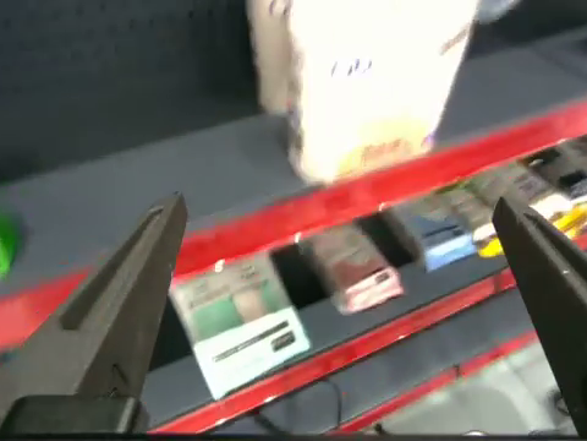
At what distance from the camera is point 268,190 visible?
0.386m

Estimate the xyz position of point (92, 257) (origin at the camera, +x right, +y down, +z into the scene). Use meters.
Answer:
(-0.162, 0.030, 0.337)

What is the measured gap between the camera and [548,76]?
48.7 cm

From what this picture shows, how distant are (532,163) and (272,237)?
75.5 cm

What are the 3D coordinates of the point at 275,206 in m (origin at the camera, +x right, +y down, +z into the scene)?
(-0.015, -0.013, 0.377)

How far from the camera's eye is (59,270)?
330 mm

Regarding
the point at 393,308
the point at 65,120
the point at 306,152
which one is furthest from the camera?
the point at 393,308

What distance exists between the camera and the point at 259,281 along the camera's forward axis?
0.670m

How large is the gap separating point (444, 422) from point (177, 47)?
3.611ft

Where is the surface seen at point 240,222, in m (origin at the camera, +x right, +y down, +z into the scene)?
(-0.047, 0.002, 0.366)

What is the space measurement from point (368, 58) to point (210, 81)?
278mm

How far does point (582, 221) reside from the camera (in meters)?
0.844

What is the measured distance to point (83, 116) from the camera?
1.575 ft

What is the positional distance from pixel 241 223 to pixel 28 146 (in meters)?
0.261

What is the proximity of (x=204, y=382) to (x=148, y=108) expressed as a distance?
419mm

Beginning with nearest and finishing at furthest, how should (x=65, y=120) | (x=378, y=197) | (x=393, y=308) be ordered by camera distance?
(x=378, y=197)
(x=65, y=120)
(x=393, y=308)

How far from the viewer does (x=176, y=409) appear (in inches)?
24.26

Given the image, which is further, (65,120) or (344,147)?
(65,120)

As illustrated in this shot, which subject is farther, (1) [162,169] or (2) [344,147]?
(1) [162,169]

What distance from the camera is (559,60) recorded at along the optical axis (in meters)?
0.516

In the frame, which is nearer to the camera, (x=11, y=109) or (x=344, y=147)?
(x=344, y=147)

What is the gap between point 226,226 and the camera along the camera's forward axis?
0.362m

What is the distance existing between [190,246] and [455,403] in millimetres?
1050
